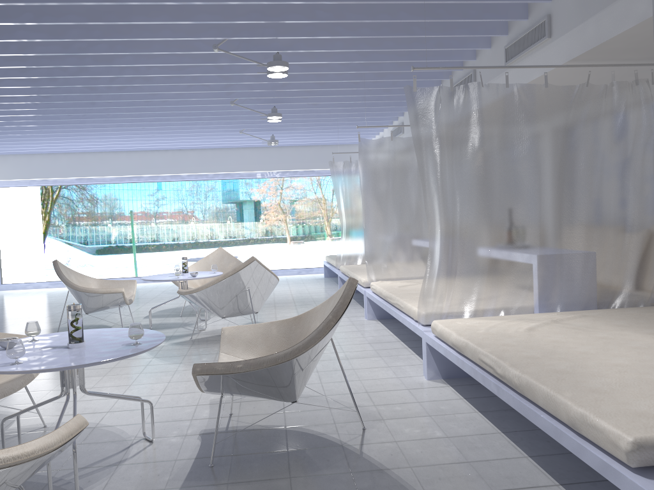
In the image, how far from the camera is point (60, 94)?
5.85 metres

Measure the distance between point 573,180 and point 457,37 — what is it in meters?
1.82

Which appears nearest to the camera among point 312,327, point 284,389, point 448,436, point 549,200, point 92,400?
point 284,389

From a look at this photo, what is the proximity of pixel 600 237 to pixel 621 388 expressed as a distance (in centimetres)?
193

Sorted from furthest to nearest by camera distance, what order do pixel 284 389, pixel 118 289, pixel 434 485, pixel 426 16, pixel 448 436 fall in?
pixel 118 289 → pixel 426 16 → pixel 448 436 → pixel 284 389 → pixel 434 485

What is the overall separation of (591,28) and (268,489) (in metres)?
3.12

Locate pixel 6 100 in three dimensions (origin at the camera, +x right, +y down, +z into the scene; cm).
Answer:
(-347, -156, 612)

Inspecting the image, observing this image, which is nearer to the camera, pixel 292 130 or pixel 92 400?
pixel 92 400

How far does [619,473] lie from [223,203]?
11262 millimetres

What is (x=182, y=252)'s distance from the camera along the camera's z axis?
12.3 metres

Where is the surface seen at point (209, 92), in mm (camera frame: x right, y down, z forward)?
(-1320, -1707, 6346)

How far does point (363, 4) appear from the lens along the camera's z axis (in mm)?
4043

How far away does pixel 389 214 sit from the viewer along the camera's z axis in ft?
19.1

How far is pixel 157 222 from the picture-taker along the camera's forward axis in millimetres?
12198

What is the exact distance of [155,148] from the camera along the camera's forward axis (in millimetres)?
10377

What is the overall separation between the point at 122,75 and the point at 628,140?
4.24 meters

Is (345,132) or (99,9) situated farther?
(345,132)

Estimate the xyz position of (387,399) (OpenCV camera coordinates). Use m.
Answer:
(0.35, 0.89, 3.25)

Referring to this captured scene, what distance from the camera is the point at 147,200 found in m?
12.2

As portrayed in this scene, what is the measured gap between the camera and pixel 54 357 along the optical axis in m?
2.29

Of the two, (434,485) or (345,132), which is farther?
(345,132)

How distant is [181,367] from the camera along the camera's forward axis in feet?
13.7

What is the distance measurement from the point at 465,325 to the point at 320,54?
2.94m
